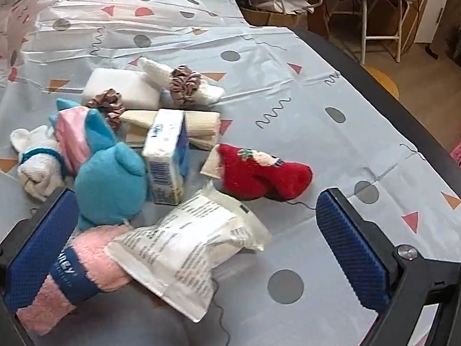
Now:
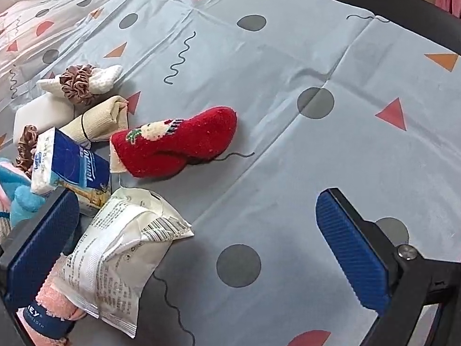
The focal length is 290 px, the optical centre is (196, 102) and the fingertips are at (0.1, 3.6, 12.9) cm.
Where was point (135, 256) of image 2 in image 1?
[213, 251]
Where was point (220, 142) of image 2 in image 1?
[298, 190]
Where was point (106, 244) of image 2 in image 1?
[208, 230]
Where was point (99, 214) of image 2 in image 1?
[186, 203]
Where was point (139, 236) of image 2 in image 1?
[230, 235]
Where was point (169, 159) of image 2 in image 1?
[258, 185]
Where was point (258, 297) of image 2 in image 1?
[294, 316]
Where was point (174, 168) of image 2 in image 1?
[256, 194]
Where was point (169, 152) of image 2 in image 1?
[264, 180]
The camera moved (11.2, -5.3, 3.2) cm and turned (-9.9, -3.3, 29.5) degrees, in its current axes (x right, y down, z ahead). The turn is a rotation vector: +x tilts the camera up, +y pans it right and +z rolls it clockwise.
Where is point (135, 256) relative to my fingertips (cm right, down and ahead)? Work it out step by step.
In image 1: (213, 251)
Lens distortion: too large to triangulate
Estimated depth ≈ 17.4 cm
Right of the camera ≈ -4.2 cm
Down from the camera ≈ 10.5 cm
From the fingertips = (right, down, depth) − fingertips = (-4.2, 10.5, 17.4) − (0.1, 3.6, 12.9) = (-4.3, 6.9, 4.5) cm
Is that point where the fingertips would close? no
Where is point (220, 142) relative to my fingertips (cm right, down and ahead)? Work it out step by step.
In image 1: (298, 190)
Lens distortion: too large to triangulate
Estimated depth ≈ 22.4 cm
Right of the camera = (x − centre x) × depth / focal length = (220 − 196) × 22.4 / 290 = 1.9 cm
Down from the camera = (y − centre y) × depth / focal length = (142 − 102) × 22.4 / 290 = 3.1 cm
From the fingertips = (right, down, depth) − fingertips = (1.9, 3.1, 22.4) − (0.1, 3.6, 12.9) = (1.8, -0.5, 9.5) cm
Is that point where the fingertips would close? no
